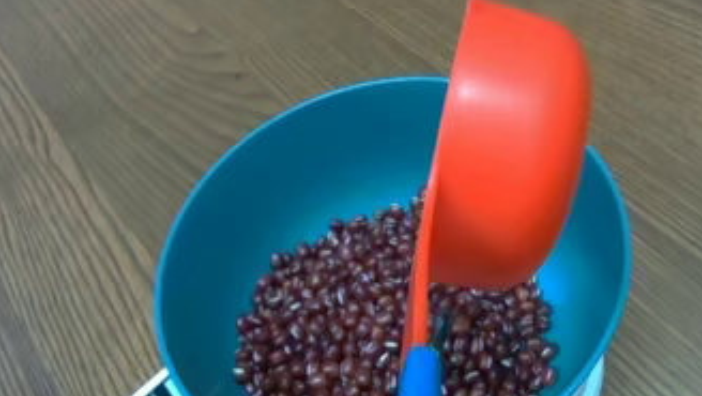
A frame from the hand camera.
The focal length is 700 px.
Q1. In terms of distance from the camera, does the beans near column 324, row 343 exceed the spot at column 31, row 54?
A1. nope

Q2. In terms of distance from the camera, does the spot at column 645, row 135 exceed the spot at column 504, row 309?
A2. yep

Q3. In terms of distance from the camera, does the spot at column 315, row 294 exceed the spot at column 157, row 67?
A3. nope

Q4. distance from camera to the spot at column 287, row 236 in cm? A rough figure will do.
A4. ~32 cm

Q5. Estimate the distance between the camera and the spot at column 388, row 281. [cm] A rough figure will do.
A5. ~29 cm

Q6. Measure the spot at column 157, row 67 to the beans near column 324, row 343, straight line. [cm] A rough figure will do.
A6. ~31 cm

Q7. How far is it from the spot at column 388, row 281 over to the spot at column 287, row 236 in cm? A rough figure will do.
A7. ~6 cm

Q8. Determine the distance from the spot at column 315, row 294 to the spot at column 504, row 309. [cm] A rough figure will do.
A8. ~8 cm

